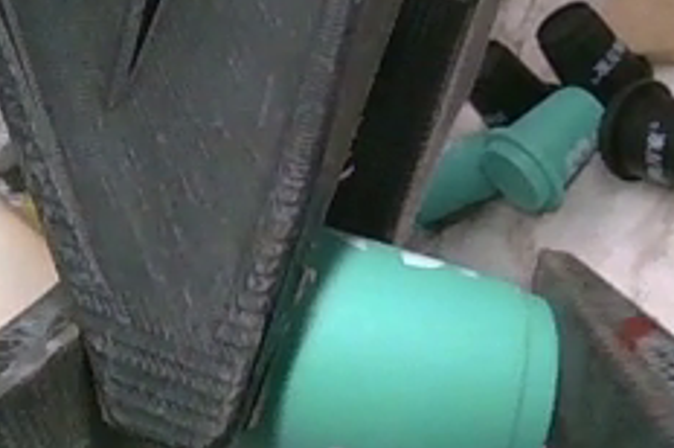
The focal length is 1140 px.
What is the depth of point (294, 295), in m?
0.113
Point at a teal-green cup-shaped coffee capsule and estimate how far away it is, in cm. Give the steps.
Pixel: (536, 158)
Edge pixels: (501, 193), (593, 100)
Size in pixels = sqrt((593 - 501)**2 + (193 - 100)**2) = 131 px
Real size ~ 4.8 cm
Depth = focal length * real size / size in pixels = 1140 * 4.8 / 131 = 41.8 cm
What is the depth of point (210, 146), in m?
0.111
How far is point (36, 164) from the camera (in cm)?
11.3
